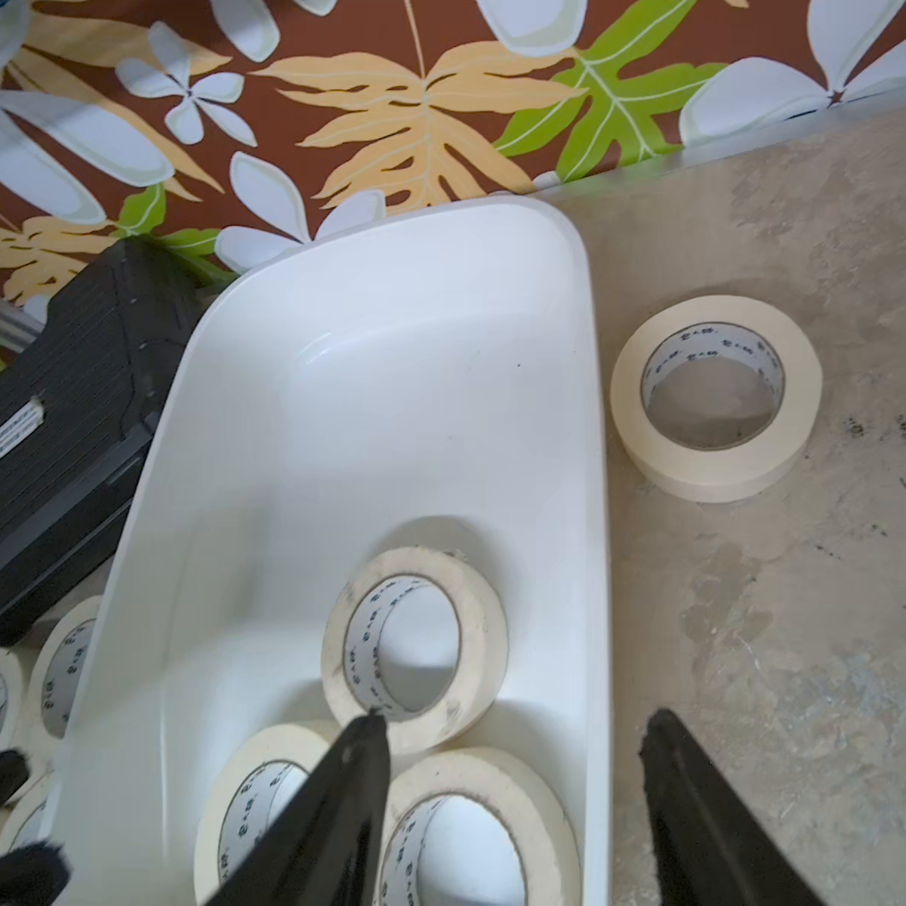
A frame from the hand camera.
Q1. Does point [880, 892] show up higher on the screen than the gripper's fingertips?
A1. No.

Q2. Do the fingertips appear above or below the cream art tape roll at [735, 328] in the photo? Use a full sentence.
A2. In the photo, the fingertips are below the cream art tape roll at [735, 328].

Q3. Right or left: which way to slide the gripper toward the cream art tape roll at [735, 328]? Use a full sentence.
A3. The cream art tape roll at [735, 328] lies to the gripper's right.

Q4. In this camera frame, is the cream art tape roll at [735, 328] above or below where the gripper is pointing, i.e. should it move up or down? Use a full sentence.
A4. Going by the hand-eye camera, the hand must shift toward the cream art tape roll at [735, 328] up.

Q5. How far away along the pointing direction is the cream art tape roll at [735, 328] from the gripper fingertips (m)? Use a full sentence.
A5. Along the tool axis, the cream art tape roll at [735, 328] sits beyond the tool tip by 0.250 m.

